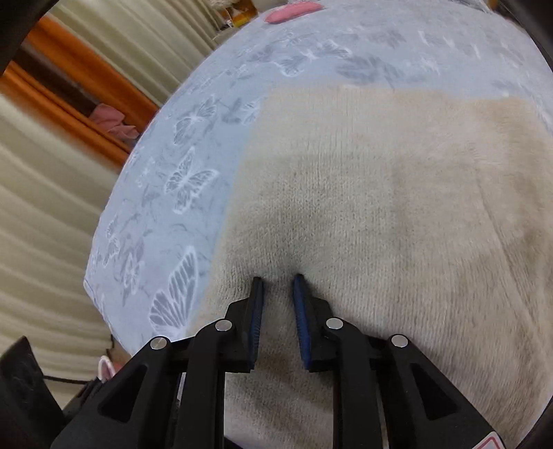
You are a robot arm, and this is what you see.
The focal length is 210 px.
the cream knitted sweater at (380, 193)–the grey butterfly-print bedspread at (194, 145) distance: 11.4 inches
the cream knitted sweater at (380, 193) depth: 6.2 inches
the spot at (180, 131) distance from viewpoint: 14.5 inches
